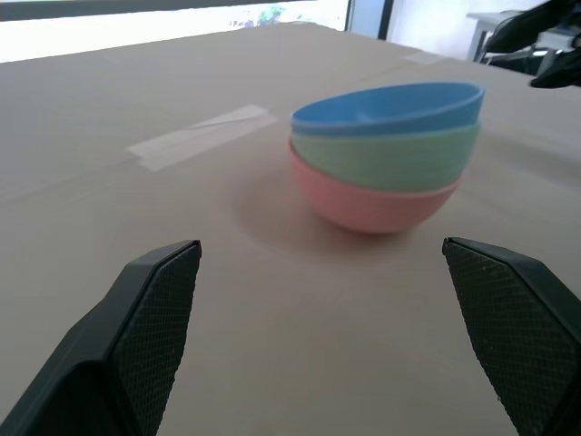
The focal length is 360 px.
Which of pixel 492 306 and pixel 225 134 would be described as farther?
pixel 225 134

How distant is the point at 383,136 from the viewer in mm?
210

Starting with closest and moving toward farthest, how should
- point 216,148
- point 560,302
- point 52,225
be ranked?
point 560,302, point 52,225, point 216,148

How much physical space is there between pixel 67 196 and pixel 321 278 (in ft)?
0.73

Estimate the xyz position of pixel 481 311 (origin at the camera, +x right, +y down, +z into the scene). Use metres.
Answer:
(0.045, 0.021, 0.084)

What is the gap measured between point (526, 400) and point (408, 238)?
20.6 centimetres

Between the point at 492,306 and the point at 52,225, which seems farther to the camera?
the point at 52,225

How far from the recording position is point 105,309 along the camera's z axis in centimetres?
6.4

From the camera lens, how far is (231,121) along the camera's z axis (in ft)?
1.42

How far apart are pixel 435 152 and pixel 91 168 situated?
29.9 cm

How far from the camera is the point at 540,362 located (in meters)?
0.06

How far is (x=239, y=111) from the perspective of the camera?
45.5cm

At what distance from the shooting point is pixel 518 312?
0.231 feet

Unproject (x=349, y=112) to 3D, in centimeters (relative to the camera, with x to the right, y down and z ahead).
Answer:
(5.0, -9.3, 30.8)

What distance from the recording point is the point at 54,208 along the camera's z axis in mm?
282

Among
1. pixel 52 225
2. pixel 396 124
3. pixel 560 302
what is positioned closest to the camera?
pixel 560 302

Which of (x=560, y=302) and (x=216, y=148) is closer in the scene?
(x=560, y=302)

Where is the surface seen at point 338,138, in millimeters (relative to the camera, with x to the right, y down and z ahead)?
(29, -50, 221)

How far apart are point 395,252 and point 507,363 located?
18.5cm

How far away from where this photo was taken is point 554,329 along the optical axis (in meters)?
0.06

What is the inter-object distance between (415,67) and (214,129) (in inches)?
17.99

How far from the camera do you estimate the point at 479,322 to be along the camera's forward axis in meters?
0.09

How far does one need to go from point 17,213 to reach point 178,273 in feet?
0.88
